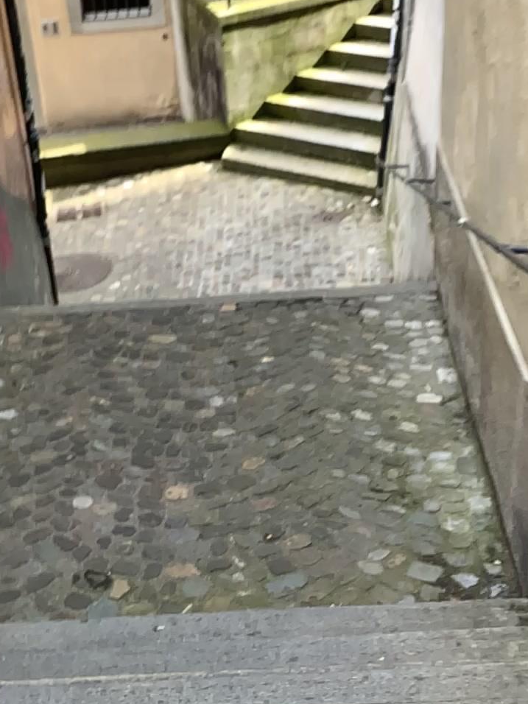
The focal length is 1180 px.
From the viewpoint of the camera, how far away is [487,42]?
431 centimetres

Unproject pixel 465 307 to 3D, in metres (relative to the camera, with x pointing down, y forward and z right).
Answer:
(-0.19, 4.98, 0.84)

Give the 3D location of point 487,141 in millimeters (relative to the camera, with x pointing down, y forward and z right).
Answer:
(-790, 4433, 838)

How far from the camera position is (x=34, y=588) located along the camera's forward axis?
4.19 m

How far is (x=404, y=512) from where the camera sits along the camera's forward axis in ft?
14.8

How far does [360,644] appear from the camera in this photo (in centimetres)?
353

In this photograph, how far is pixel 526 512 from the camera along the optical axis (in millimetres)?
3903

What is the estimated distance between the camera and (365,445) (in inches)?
192

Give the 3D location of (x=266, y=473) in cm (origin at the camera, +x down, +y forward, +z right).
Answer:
(48, 478, 1)

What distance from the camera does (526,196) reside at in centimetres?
371

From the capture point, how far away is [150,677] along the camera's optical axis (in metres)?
3.33

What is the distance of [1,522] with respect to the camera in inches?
180
